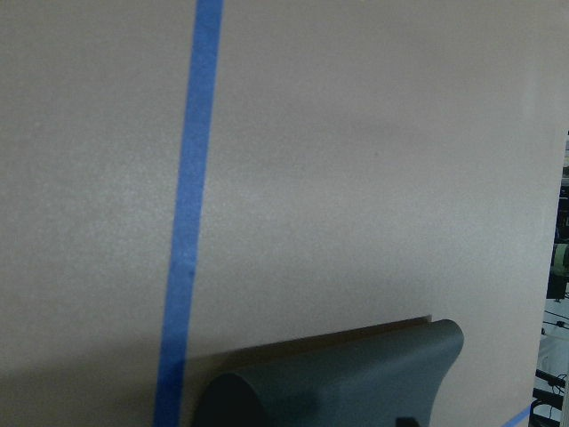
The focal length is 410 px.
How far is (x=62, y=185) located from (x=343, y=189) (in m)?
0.125

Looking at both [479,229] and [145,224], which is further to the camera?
[479,229]

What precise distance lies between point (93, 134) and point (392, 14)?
16.6 centimetres

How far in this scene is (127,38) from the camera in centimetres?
12.7

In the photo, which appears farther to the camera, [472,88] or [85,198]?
[472,88]

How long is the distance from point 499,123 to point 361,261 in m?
0.181

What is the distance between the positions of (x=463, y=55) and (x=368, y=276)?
0.160 m

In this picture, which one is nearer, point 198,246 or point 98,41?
point 98,41

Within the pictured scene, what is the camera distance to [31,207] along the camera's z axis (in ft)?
0.377

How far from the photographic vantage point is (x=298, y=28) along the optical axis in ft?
0.567

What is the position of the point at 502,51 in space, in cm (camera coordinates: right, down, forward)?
(16.2, -12.0, 30.5)

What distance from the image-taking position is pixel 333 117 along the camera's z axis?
0.193 meters

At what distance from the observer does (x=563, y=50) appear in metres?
0.391

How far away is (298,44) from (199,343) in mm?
128

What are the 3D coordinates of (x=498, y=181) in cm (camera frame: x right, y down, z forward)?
(16.8, -2.4, 32.2)

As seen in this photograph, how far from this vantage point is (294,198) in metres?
0.181

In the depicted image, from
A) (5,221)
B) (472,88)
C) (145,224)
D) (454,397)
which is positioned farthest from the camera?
(454,397)

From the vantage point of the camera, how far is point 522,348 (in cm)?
39.7

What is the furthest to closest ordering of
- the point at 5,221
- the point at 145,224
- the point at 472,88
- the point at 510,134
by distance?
the point at 510,134 → the point at 472,88 → the point at 145,224 → the point at 5,221

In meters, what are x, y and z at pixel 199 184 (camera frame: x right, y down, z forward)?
(-0.031, -0.010, 0.150)

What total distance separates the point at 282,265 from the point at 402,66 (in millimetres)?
130

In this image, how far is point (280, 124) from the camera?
0.563 ft

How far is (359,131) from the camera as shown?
20.6cm
